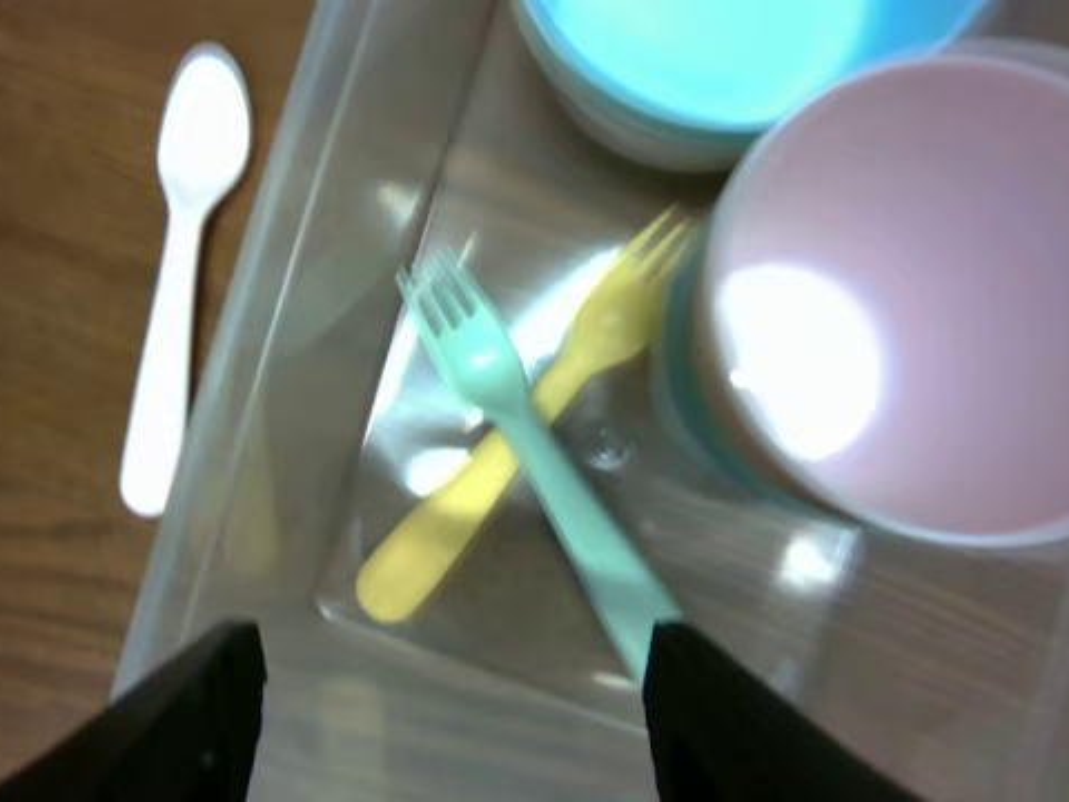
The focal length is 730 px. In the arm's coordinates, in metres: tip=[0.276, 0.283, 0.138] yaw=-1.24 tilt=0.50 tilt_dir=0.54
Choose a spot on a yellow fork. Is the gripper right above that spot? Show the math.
Yellow fork: at (415, 555)
Where the gripper would land: (493, 531)
Gap right in the image ≈ -0.025 m
Gap up in the image ≈ -0.007 m
Image right, in the arm's axes = (cos(yaw), sin(yaw)) = (cos(-1.24), sin(-1.24)) = (0.325, -0.946)
Image up, in the arm's axes = (-sin(yaw), cos(yaw)) = (0.946, 0.325)
Move = gap right · image right + gap up · image up = -0.025 · (0.325, -0.946) + (-0.007) · (0.946, 0.325) = (-0.015, 0.021) m
Goal = tip + move = (0.276, 0.283) + (-0.015, 0.021) = (0.261, 0.304) m
Length of the move = √((-0.015)² + 0.021²) = 0.026 m
Lined up (within 0.02 m)? 0.026 ≥ 0.02, so no
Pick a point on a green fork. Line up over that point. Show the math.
Green fork: at (450, 308)
Where the gripper would land: (493, 531)
Gap right in the image ≈ -0.013 m
Gap up in the image ≈ 0.072 m
Image right, in the arm's axes = (cos(yaw), sin(yaw)) = (cos(-1.24), sin(-1.24)) = (0.325, -0.946)
Image up, in the arm's axes = (-sin(yaw), cos(yaw)) = (0.946, 0.325)
Move = gap right · image right + gap up · image up = -0.013 · (0.325, -0.946) + 0.072 · (0.946, 0.325) = (0.064, 0.036) m
Goal = tip + move = (0.276, 0.283) + (0.064, 0.036) = (0.340, 0.319) m
Length of the move = √(0.064² + 0.036²) = 0.073 m
Lined up before the move (within 0.02 m)? 0.073 ≥ 0.02, so no
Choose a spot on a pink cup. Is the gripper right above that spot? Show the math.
Pink cup: at (929, 277)
Where the gripper would land: (493, 531)
Gap right in the image ≈ 0.073 m
Gap up in the image ≈ 0.054 m
Image right, in the arm's axes = (cos(yaw), sin(yaw)) = (cos(-1.24), sin(-1.24)) = (0.325, -0.946)
Image up, in the arm's axes = (-sin(yaw), cos(yaw)) = (0.946, 0.325)
Move = gap right · image right + gap up · image up = 0.073 · (0.325, -0.946) + 0.054 · (0.946, 0.325) = (0.075, -0.052) m
Goal = tip + move = (0.276, 0.283) + (0.075, -0.052) = (0.351, 0.231) m
Length of the move = √(0.075² + (-0.052)²) = 0.091 m
Lined up (within 0.02 m)? 0.091 ≥ 0.02, so no
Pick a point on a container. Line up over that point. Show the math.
Container: at (969, 660)
Where the gripper would land: (493, 531)
Gap right in the image ≈ 0.144 m
Gap up in the image ≈ -0.036 m
Image right, in the arm's axes = (cos(yaw), sin(yaw)) = (cos(-1.24), sin(-1.24)) = (0.325, -0.946)
Image up, in the arm's axes = (-sin(yaw), cos(yaw)) = (0.946, 0.325)
Move = gap right · image right + gap up · image up = 0.144 · (0.325, -0.946) + (-0.036) · (0.946, 0.325) = (0.013, -0.148) m
Goal = tip + move = (0.276, 0.283) + (0.013, -0.148) = (0.289, 0.135) m
Length of the move = √(0.013² + (-0.148)²) = 0.149 m
Lined up before the move (within 0.02 m)? 0.149 ≥ 0.02, so no
